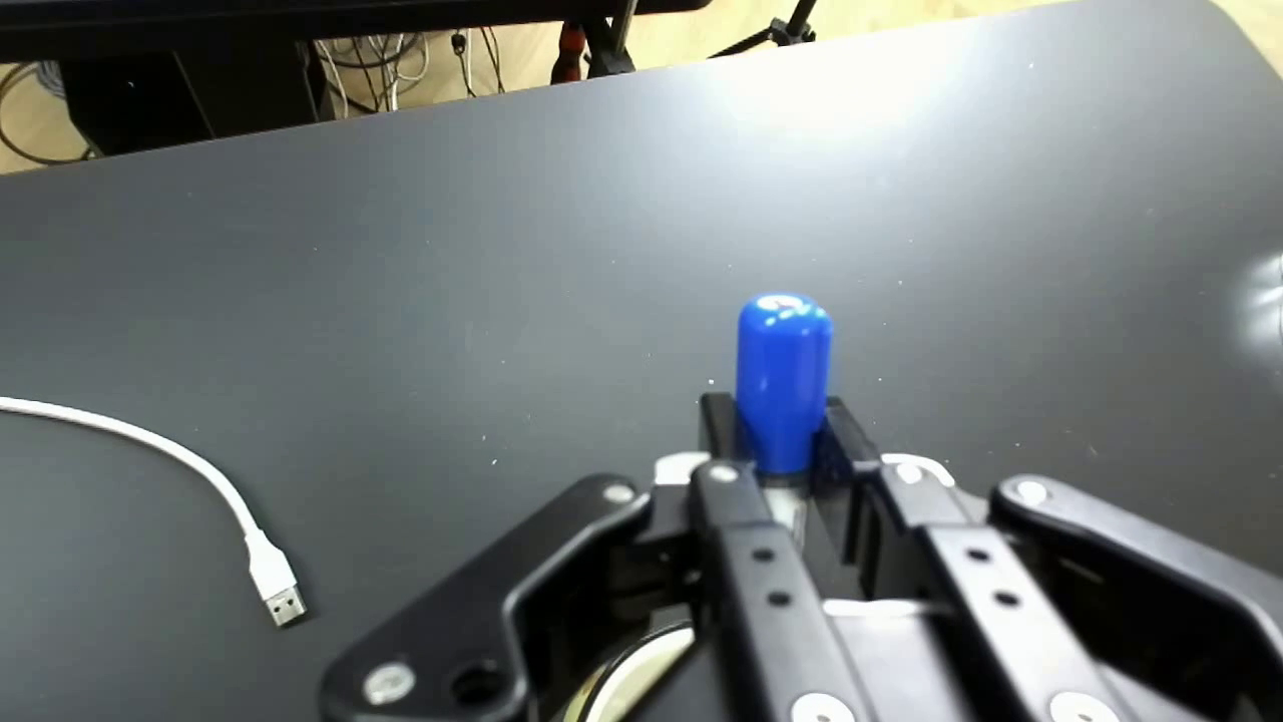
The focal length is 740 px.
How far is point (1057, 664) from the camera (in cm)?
7.6
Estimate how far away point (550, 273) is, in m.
0.398
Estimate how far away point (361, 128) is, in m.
0.406
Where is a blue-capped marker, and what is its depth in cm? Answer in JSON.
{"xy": [786, 324], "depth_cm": 14.9}
